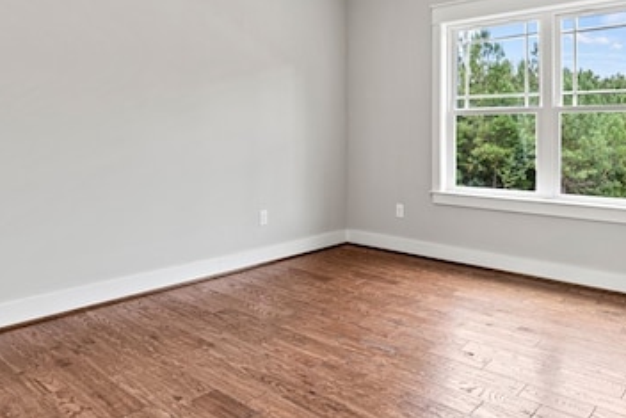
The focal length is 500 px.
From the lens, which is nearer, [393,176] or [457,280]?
[457,280]

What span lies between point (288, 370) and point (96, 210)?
1809 mm

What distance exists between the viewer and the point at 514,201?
3.93 meters

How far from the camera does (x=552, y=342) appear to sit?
270 cm

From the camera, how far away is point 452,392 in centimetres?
226

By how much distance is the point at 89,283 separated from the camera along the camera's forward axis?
3.59 m

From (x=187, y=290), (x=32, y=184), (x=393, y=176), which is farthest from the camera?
(x=393, y=176)

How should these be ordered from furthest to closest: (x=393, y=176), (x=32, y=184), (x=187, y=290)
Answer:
(x=393, y=176) > (x=187, y=290) > (x=32, y=184)

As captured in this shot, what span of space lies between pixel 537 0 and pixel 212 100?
2.70m

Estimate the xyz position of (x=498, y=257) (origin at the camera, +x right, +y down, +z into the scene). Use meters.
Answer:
(1.57, 0.39, 4.09)

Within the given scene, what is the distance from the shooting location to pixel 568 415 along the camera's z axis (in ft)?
6.63

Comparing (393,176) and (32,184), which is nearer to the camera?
(32,184)

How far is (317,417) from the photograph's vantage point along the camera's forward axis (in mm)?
2141

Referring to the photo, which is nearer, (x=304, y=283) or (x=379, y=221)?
(x=304, y=283)

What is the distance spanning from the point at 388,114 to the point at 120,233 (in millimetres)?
2570

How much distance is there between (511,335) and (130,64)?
9.98ft

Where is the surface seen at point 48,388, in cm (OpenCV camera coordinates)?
(-115, 78, 253)

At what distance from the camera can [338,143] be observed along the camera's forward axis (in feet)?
16.9

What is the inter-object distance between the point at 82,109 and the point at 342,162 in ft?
8.31

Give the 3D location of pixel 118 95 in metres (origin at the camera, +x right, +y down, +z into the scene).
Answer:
(-1.30, -0.80, 3.56)

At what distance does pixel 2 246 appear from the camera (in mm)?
3214

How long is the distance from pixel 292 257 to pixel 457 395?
8.85 ft

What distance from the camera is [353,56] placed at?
16.6 ft
